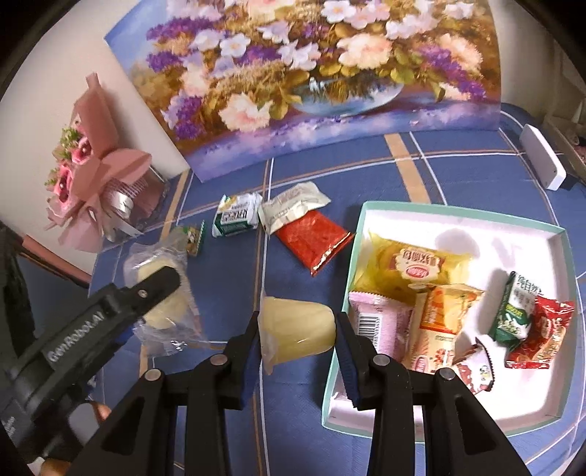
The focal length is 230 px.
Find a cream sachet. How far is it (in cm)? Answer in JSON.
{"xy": [293, 209], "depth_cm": 26.5}
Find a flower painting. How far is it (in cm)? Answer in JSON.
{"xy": [311, 73], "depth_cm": 23.6}
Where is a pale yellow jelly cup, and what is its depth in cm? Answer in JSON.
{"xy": [297, 331], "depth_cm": 10.6}
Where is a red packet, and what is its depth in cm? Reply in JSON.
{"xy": [315, 238], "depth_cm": 23.9}
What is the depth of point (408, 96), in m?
0.242
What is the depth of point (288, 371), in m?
0.219
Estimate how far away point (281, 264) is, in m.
0.274
